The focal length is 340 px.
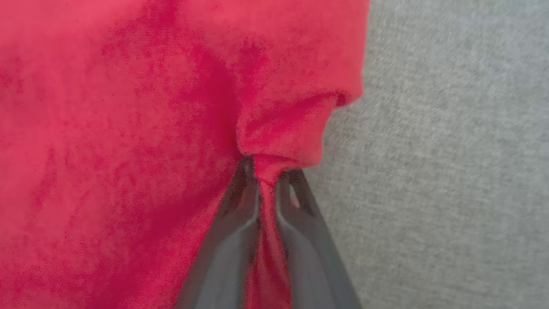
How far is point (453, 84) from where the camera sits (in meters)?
0.12

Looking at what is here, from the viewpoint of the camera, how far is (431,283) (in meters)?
0.11

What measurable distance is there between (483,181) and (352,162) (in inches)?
1.76

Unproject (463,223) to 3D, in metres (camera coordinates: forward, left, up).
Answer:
(0.111, -0.063, -0.023)

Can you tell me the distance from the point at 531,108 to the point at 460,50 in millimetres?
32

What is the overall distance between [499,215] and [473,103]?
39 millimetres

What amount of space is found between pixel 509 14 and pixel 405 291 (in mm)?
104

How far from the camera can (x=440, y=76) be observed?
115mm

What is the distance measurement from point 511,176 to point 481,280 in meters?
0.04

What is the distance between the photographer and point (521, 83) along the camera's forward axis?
115 mm

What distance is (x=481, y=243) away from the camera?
0.11 metres

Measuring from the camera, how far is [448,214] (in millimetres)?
112

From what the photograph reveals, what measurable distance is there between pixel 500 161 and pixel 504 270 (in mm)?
36

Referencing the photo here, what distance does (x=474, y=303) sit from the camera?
4.32 inches

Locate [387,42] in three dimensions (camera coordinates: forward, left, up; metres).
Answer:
(0.117, -0.039, 0.039)

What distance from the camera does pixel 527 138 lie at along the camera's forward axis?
11.3 cm

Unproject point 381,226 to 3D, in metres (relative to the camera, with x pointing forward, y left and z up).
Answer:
(0.112, -0.036, -0.024)

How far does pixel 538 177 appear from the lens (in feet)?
0.37
